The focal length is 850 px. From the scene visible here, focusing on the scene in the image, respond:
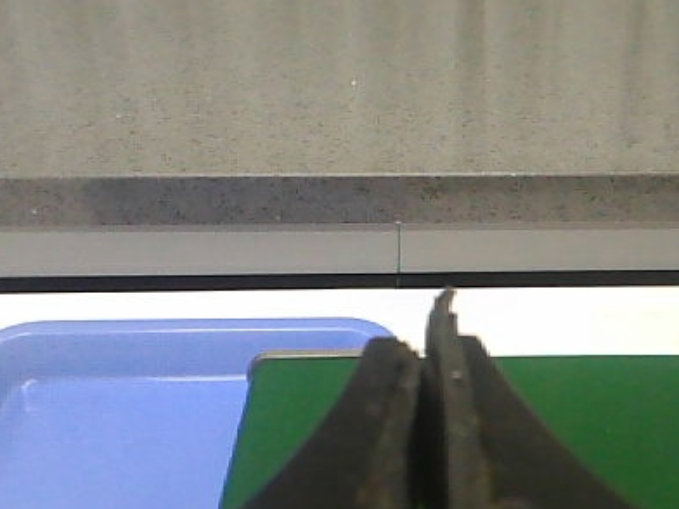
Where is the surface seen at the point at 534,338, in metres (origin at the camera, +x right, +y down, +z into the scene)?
(0.133, 0.057, 0.574)

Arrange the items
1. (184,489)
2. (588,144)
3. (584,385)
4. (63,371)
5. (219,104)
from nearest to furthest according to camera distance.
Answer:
(584,385) < (184,489) < (63,371) < (588,144) < (219,104)

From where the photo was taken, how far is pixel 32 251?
0.64 m

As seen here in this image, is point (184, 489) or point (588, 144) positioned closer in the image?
point (184, 489)

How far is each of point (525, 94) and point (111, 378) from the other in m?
0.41

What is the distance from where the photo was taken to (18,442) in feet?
1.70

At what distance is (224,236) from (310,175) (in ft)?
0.27

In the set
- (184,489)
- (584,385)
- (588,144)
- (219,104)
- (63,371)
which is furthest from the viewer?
(219,104)

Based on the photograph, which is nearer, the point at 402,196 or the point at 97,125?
the point at 402,196

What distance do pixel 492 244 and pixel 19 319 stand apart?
1.106ft

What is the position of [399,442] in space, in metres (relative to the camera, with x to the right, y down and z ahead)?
(0.006, 0.020, 0.092)

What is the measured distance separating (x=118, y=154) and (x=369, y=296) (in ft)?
0.69

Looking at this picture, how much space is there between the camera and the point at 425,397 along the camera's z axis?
0.11m

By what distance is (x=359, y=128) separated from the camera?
662 mm

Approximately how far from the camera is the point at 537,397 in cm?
42.1

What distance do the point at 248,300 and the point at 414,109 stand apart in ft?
0.69

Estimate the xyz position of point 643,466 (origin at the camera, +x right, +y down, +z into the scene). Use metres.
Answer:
(0.136, 0.095, 0.377)

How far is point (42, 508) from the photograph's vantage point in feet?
1.54

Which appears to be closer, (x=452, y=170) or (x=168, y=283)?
(x=452, y=170)

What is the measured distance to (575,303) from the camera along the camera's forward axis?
607 mm

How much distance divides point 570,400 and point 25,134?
46.5 centimetres

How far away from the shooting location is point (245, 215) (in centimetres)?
61.1

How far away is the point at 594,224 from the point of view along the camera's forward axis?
0.60 metres
